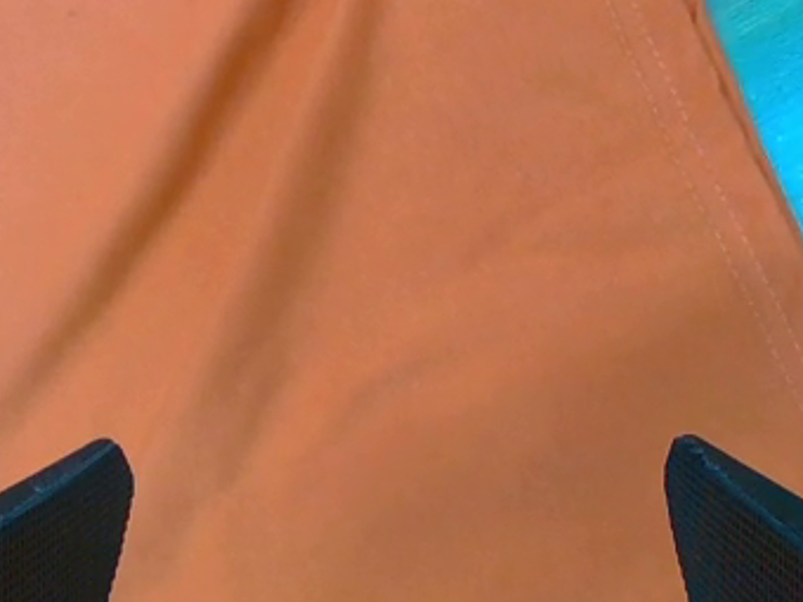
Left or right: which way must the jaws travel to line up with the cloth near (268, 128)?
left
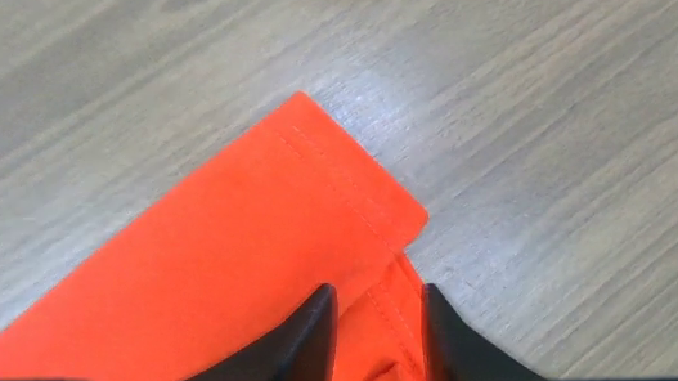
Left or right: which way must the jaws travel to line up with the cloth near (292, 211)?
left
